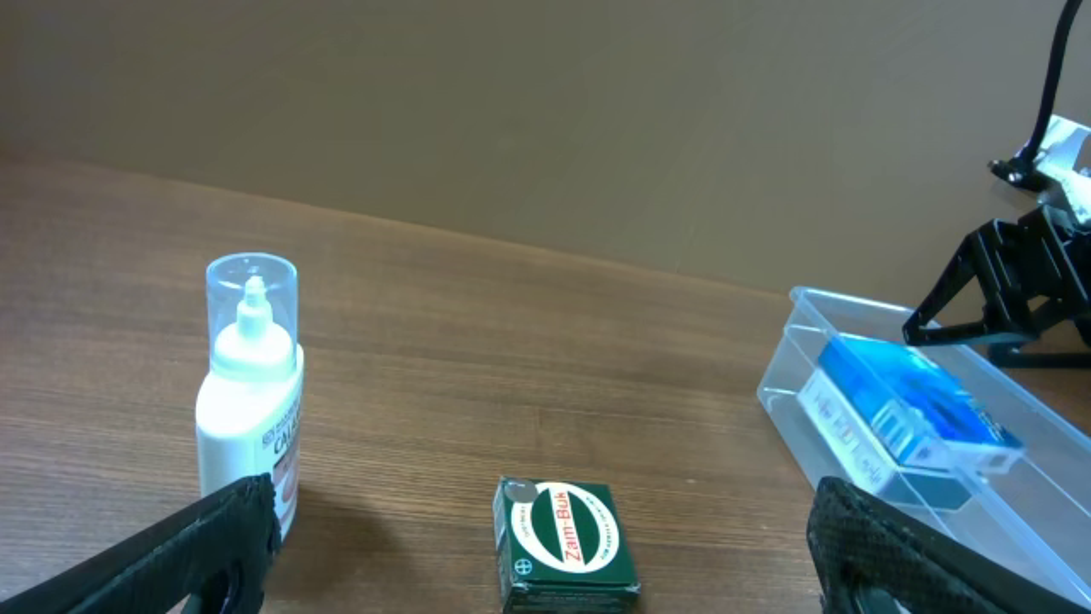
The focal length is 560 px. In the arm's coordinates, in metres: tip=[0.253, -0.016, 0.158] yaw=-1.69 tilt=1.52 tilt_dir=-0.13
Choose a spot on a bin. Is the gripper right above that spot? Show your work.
Bin: pixel (802, 367)
Where the gripper would land: below the image
Offset right in the image ~ 0.227 m
Offset up in the image ~ 0.279 m
Image right, in the arm's axes = (cos(yaw), sin(yaw)) = (cos(-1.69), sin(-1.69)) = (-0.119, -0.993)
Image up, in the arm's axes = (-sin(yaw), cos(yaw)) = (0.993, -0.119)
Move = offset right * image right + offset up * image up = 0.227 * (-0.119, -0.993) + 0.279 * (0.993, -0.119) = (0.250, -0.259) m
Goal = tip + move = (0.253, -0.016) + (0.250, -0.259) = (0.503, -0.275) m
Length of the move = sqrt(0.250**2 + (-0.259)**2) = 0.360 m
Lined up (within 0.02 m)? 0.360 >= 0.02, so no
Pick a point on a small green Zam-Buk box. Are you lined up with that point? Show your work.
Small green Zam-Buk box: pixel (566, 543)
Where the gripper would land: below the image
Offset right in the image ~ 0.045 m
Offset up in the image ~ 0.108 m
Image right, in the arm's axes = (cos(yaw), sin(yaw)) = (cos(-1.69), sin(-1.69)) = (-0.119, -0.993)
Image up, in the arm's axes = (-sin(yaw), cos(yaw)) = (0.993, -0.119)
Move = offset right * image right + offset up * image up = 0.045 * (-0.119, -0.993) + 0.108 * (0.993, -0.119) = (0.102, -0.058) m
Goal = tip + move = (0.253, -0.016) + (0.102, -0.058) = (0.355, -0.074) m
Length of the move = sqrt(0.102**2 + (-0.058)**2) = 0.117 m
Lined up (within 0.02 m)? 0.117 >= 0.02, so no
